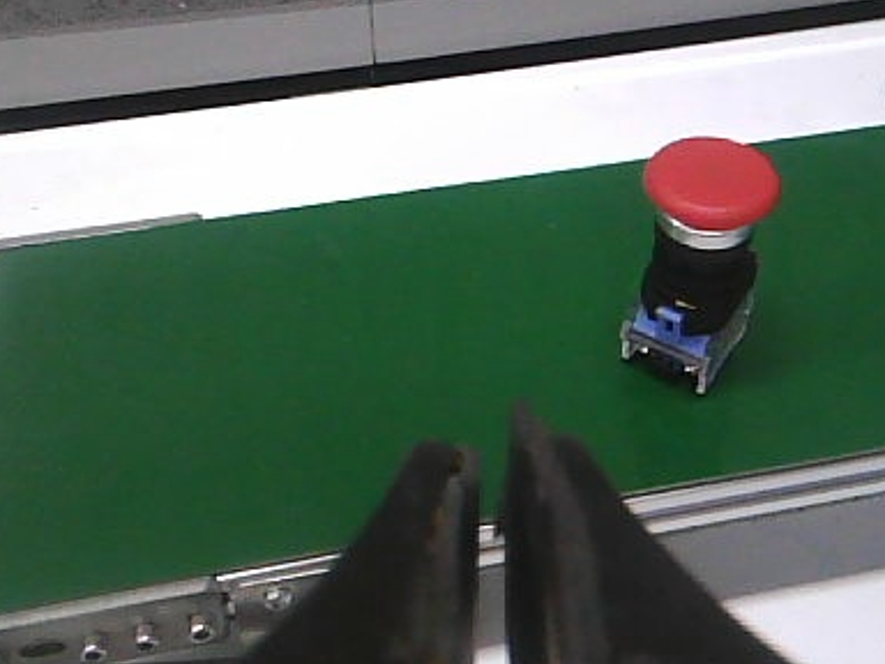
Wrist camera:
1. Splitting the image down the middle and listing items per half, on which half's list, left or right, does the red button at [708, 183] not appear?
left
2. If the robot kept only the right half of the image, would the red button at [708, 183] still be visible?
yes
